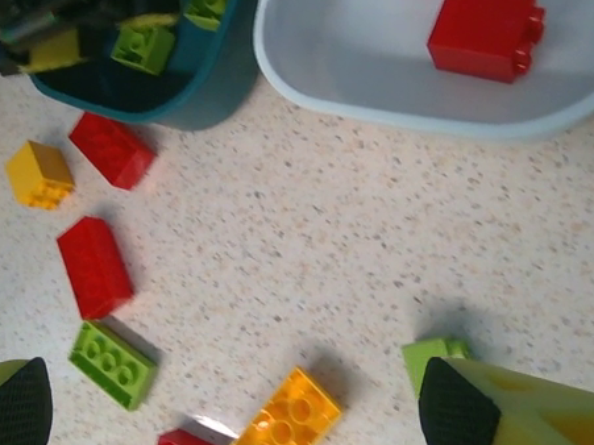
**Question:** If the arm reached for the image centre instead of the green brick at 115,366, which way would it need to shift to reach the green brick at 115,366, left or right?
**Answer:** left

**Question:** Sharing only one half of the picture, right or left, which half would mostly leave out the yellow brick at 38,171?
**Answer:** right

**Question:** Would turning the camera to the left make the green brick at 115,366 drift toward the edge of the frame?
**Answer:** no

**Question:** To tow the yellow brick at 38,171 over to the orange-yellow lego at 299,412, which way should the robot drag it, left or right?
**Answer:** right

